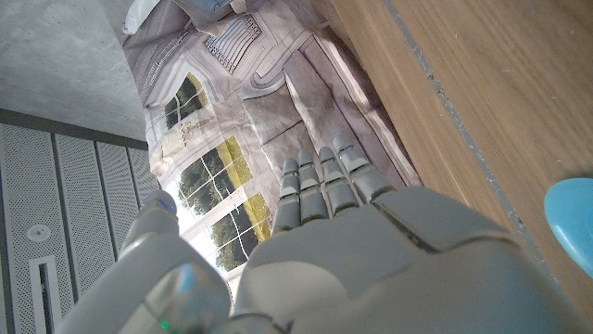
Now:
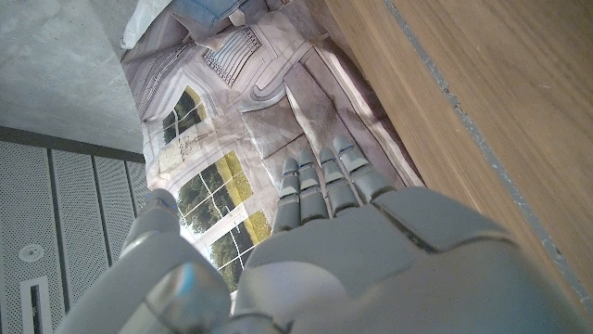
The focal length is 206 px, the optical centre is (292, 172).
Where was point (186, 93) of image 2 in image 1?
[188, 79]
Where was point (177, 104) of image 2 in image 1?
[179, 90]
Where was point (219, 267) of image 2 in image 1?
[219, 248]
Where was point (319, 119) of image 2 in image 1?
[317, 106]
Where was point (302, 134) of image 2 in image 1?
[300, 122]
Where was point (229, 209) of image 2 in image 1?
[229, 191]
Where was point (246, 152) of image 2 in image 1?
[245, 138]
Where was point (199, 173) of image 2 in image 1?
[201, 158]
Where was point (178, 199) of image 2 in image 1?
[180, 184]
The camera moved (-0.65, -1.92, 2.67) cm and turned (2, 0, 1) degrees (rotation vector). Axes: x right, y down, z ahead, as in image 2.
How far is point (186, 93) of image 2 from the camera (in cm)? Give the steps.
Same point in image 1: (188, 79)
Lens distortion: small, but non-square pixels can throw off triangulation
Depth ≈ 79.1 cm
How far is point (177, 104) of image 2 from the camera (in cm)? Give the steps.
Same point in image 1: (179, 90)
Lens distortion: small, but non-square pixels can throw off triangulation
Depth ≈ 81.6 cm
